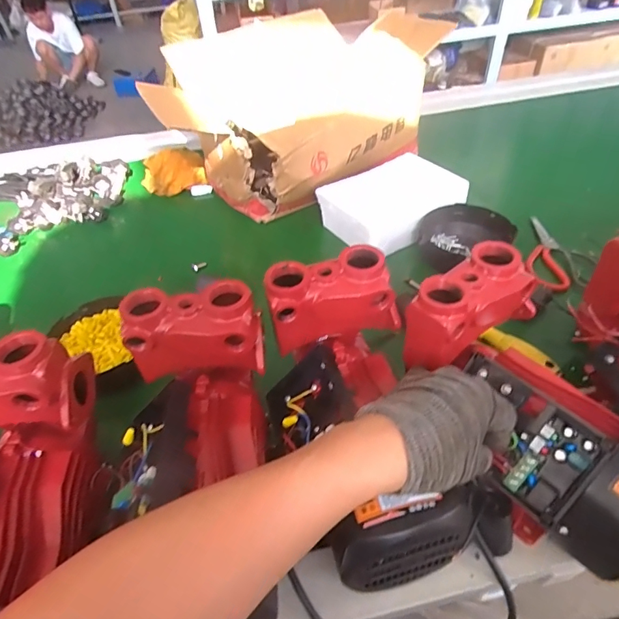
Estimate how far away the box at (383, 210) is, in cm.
77.8
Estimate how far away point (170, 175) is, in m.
0.896
